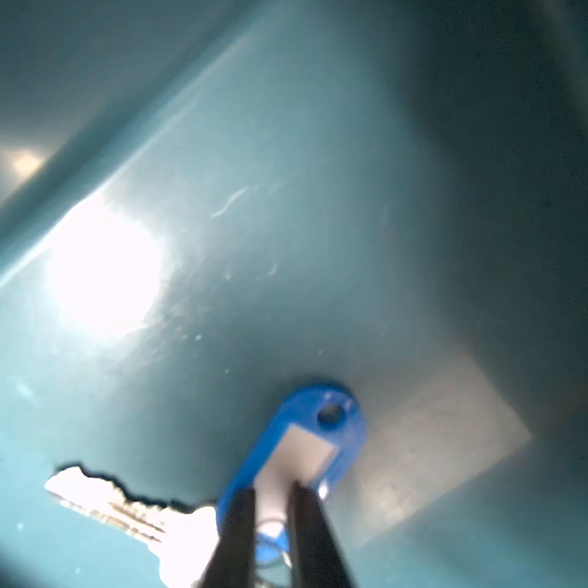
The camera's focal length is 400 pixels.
the key lateral displacement (inches; use signs: + is right)	-0.9
up/down move to align with the key (tool frame) (inches; use signs: + is down)	0.4
